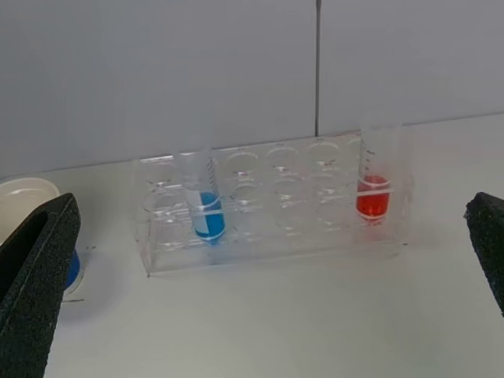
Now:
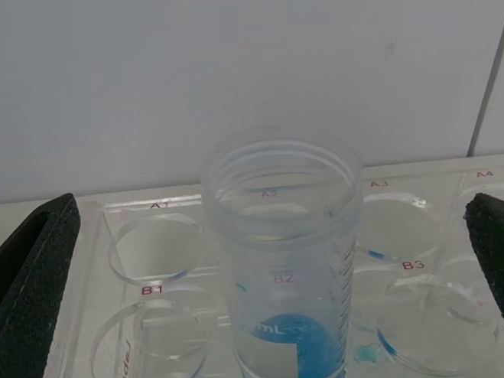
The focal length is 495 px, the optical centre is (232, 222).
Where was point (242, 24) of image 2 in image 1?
[200, 78]
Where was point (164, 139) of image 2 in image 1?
[166, 130]
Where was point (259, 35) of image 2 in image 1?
[208, 82]
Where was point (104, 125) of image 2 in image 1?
[137, 125]
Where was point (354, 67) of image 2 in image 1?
[255, 94]
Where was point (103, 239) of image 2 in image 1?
[138, 180]
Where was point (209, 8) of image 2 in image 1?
[184, 72]
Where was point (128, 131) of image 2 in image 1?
[148, 127]
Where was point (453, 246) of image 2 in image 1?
[299, 177]
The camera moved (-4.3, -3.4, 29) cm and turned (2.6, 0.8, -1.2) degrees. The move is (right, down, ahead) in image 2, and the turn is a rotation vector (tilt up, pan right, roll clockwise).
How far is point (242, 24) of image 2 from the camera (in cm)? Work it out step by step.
Same point in image 1: (200, 78)
Lens distortion: small
With the camera's turn undone = (200, 78) rotated by (-2.6, -0.8, 1.2) degrees = (196, 101)
Disparity in y = 101 - 24 = 77 px
Pixels from centre = 101 - 222 = -121 px
Depth = (focal length * move down - pixels from centre * move ahead) / disparity = (495 * (-3.4) - (-121) * 29) / 77 = (-1683 - (-3509)) / 77 = 1826 / 77 = 23.7 cm
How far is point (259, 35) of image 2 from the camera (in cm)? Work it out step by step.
Same point in image 1: (208, 82)
Lens distortion: small
With the camera's turn undone = (208, 82) rotated by (-2.6, -0.8, 1.2) degrees = (204, 105)
Disparity in y = 105 - 35 = 70 px
Pixels from centre = 105 - 222 = -117 px
Depth = (focal length * move down - pixels from centre * move ahead) / disparity = (495 * (-3.4) - (-117) * 29) / 70 = (-1683 - (-3393)) / 70 = 1710 / 70 = 24.4 cm
